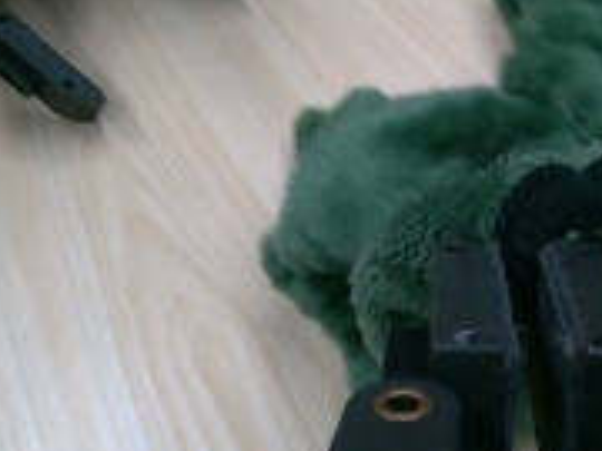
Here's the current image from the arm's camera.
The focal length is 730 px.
farther object (pixel column 366, row 225 | pixel column 25, row 111)	pixel column 25, row 111
farther object (pixel column 530, row 172 | pixel column 456, row 449)	pixel column 530, row 172
farther object (pixel column 279, row 75 | pixel column 573, row 11)	pixel column 279, row 75
distance camera to pixel column 306, row 41 (cm)	28.3
pixel column 25, row 111–pixel column 366, row 225 distance (cm)	16.9
